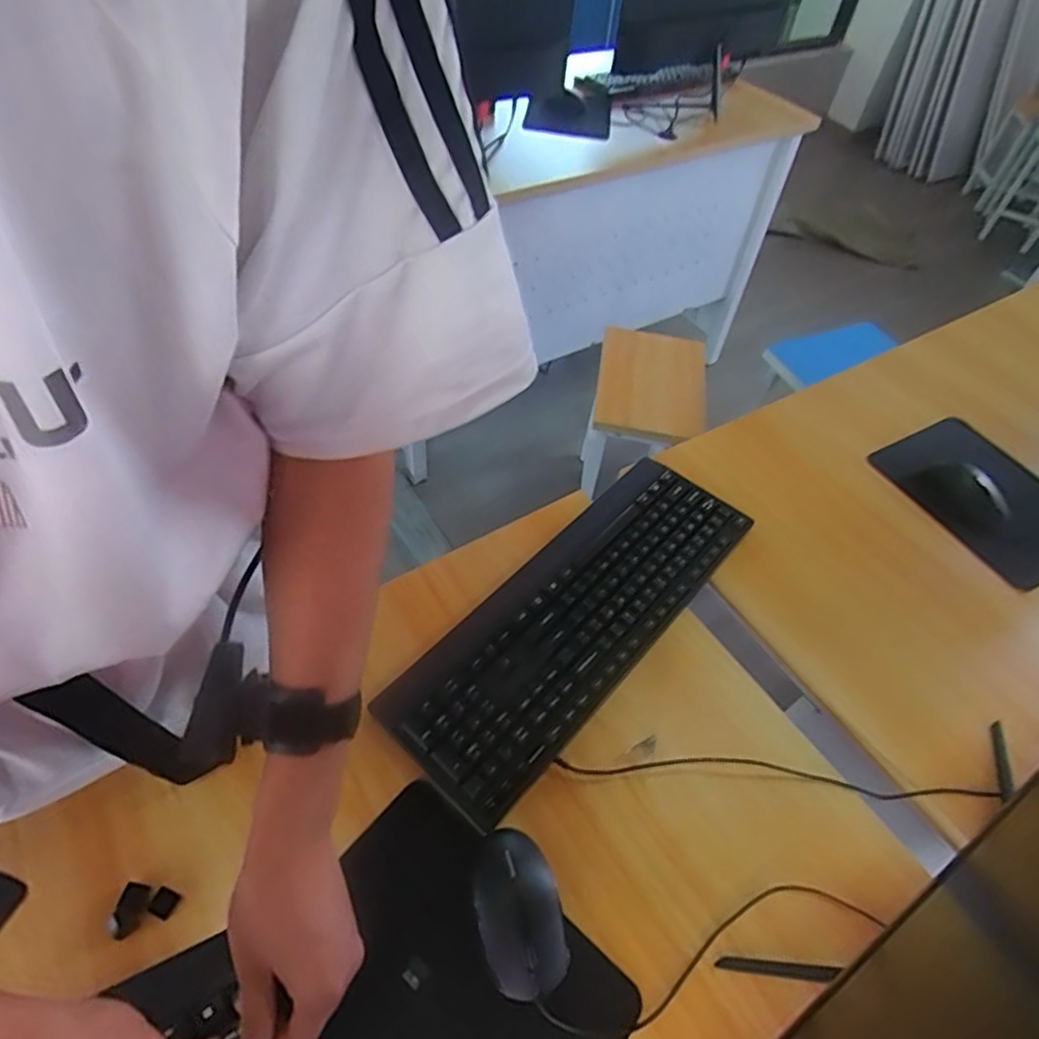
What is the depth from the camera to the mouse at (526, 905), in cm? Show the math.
Edges: (501, 828), (536, 1004)
Actual size across the view ≈ 13.5 cm
Apparent size = √((536 − 501)² + (1004 − 828)²) = 179 px
Focal length ≈ 640 px
Distance from the camera = focal length × actual size / apparent size = 640 × 13.5 / 179 = 48.3 cm
